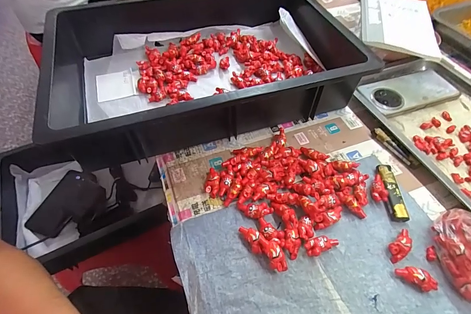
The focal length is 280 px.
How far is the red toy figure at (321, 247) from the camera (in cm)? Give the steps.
Endpoints: (306, 252), (337, 240)
True span: about 3.9 cm
Apparent span = sqrt((337 - 306)^2 + (252 - 240)^2) = 33 px
Depth = focal length * true span / apparent span = 280 * 3.9 / 33 = 33.1 cm
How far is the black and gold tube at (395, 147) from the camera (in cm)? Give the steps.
Endpoints: (374, 129), (412, 165)
True span: about 7.7 cm
Apparent span = sqrt((412 - 374)^2 + (165 - 129)^2) = 52 px
Depth = focal length * true span / apparent span = 280 * 7.7 / 52 = 41.5 cm
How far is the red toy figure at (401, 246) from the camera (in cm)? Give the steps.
Endpoints: (410, 236), (390, 259)
True span: about 3.5 cm
Apparent span = sqrt((410 - 390)^2 + (259 - 236)^2) = 30 px
Depth = focal length * true span / apparent span = 280 * 3.5 / 30 = 32.7 cm
